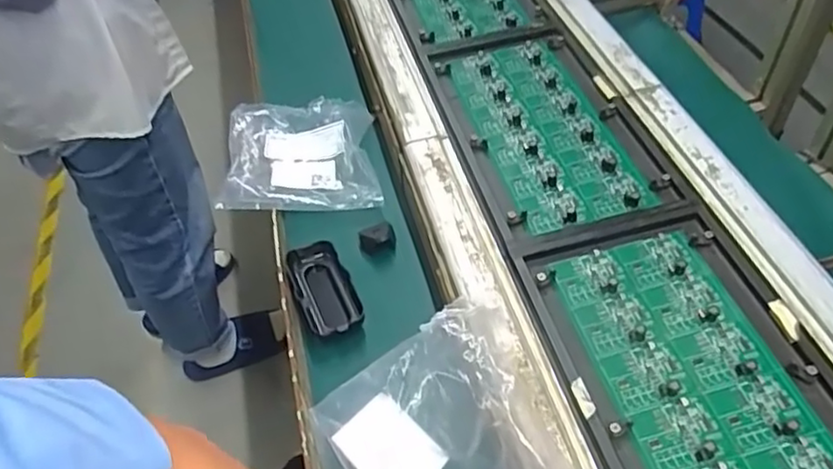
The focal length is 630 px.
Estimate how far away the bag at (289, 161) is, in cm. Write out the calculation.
Endpoints: (216, 202), (383, 201)
Physical span ≈ 19.9 cm
Apparent span = sqrt((383 - 216)^2 + (202 - 201)^2) = 167 px
Depth = focal length * physical span / apparent span = 630 * 19.9 / 167 = 75.1 cm
